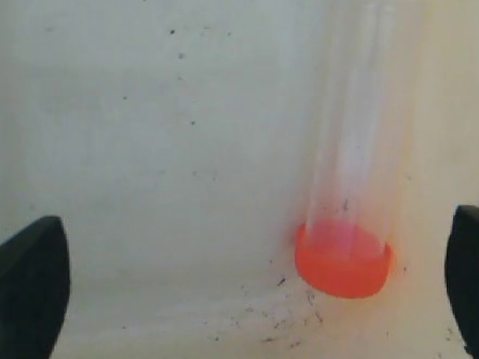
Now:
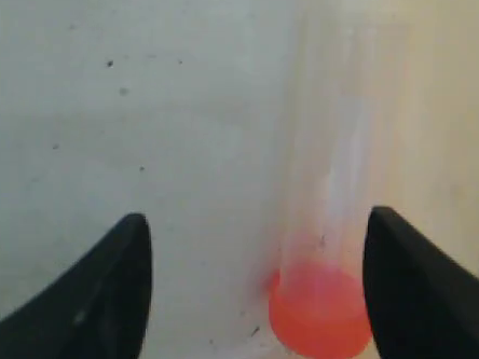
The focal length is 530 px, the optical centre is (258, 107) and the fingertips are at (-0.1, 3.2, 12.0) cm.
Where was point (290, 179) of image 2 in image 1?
[317, 139]
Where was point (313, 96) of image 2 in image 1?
[340, 68]
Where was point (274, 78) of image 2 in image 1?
[308, 50]
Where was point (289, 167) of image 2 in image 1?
[317, 129]
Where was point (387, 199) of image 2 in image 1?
[400, 160]
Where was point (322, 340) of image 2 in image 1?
[339, 280]
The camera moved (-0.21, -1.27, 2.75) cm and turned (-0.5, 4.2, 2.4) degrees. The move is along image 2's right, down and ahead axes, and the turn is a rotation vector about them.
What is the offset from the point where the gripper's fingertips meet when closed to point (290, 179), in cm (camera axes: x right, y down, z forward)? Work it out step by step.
Match in image 1: (317, 139)
Lens distortion: small
With the camera's turn undone = (317, 139) rotated by (0.5, -4.2, -2.4) degrees = (279, 133)
Disparity in y = 133 - 179 = -46 px
Pixels from centre = 133 - 107 = 26 px
Depth = (focal length * move down - pixels from centre * move ahead) / disparity = (530 * (-1.27) - 26 * 2.75) / (-46) = (-673.1 - 71.5) / (-46) = -744.6 / (-46) = 16.2 cm
Right of the camera = (x - centre x) * depth / focal length = (290 - 258) * 16.2 / 530 = 1.0 cm
Down from the camera = (y - centre y) * depth / focal length = (179 - 107) * 16.2 / 530 = 2.2 cm
Offset = (right, down, depth) - fingertips = (1.0, 2.2, 16.2) - (-0.1, 3.2, 12.0) = (1.1, -1.0, 4.2) cm
Between the fingers? no
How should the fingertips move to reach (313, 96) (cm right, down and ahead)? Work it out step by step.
Match in image 1: (340, 68)
Lens distortion: small
With the camera's turn undone = (340, 68) rotated by (0.5, -4.2, -2.4) degrees = (299, 61)
Disparity in y = 61 - 96 = -35 px
Pixels from centre = 61 - 107 = -46 px
Depth = (focal length * move down - pixels from centre * move ahead) / disparity = (530 * (-1.27) - (-46) * 2.75) / (-35) = (-673.1 - (-126.5)) / (-35) = -546.6 / (-35) = 15.6 cm
Right of the camera = (x - centre x) * depth / focal length = (313 - 258) * 15.6 / 530 = 1.6 cm
Down from the camera = (y - centre y) * depth / focal length = (96 - 107) * 15.6 / 530 = -0.3 cm
Offset = (right, down, depth) - fingertips = (1.6, -0.3, 15.6) - (-0.1, 3.2, 12.0) = (1.7, -3.5, 3.6) cm
Between the fingers? no
